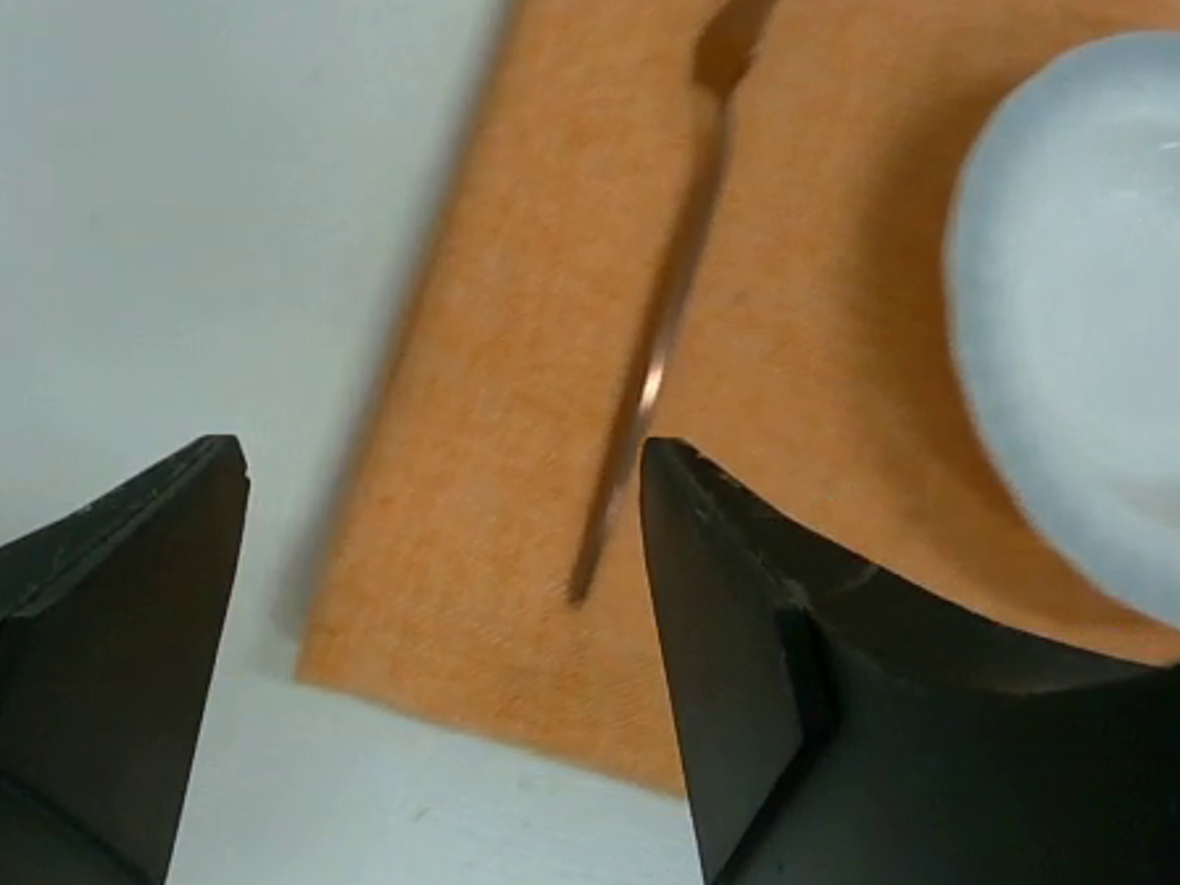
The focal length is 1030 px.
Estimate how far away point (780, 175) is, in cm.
31.4
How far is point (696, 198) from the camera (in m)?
0.306
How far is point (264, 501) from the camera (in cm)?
27.8
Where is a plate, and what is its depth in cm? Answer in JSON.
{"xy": [1141, 206], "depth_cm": 33.4}
